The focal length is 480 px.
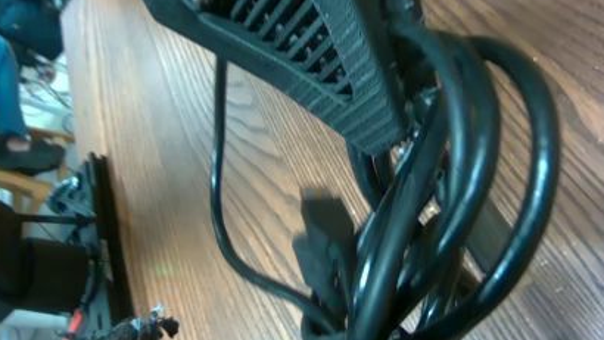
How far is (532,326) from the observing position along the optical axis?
22.4 centimetres

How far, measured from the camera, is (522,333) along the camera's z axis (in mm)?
226

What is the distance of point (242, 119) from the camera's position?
1.313 ft

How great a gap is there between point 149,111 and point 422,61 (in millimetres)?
438

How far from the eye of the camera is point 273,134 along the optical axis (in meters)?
0.371

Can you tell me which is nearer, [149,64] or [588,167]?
[588,167]

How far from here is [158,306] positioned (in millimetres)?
402

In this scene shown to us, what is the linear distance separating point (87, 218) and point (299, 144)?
0.243 meters

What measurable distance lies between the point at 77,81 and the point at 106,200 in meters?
0.269

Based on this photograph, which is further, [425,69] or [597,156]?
[597,156]

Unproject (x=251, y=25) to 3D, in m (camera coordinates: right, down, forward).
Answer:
(-0.014, -0.039, 0.129)

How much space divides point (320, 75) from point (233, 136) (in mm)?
286

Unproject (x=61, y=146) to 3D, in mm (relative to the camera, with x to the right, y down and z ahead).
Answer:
(-1091, -107, 2090)

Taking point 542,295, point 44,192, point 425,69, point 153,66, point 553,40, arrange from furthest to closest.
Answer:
point 44,192 > point 153,66 > point 553,40 > point 542,295 > point 425,69

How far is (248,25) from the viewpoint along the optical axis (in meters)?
0.129

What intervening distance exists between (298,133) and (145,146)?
0.214 m

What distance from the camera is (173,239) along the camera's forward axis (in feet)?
1.362

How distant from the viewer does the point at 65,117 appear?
9.536ft

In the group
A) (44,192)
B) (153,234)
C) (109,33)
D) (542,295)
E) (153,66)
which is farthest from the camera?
(44,192)

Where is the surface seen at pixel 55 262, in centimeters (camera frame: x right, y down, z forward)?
(-21.3, 8.0, 39.8)

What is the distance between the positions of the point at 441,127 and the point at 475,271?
16.7 centimetres

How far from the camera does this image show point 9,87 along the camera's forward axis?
5.975 feet

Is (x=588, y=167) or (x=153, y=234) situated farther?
(x=153, y=234)
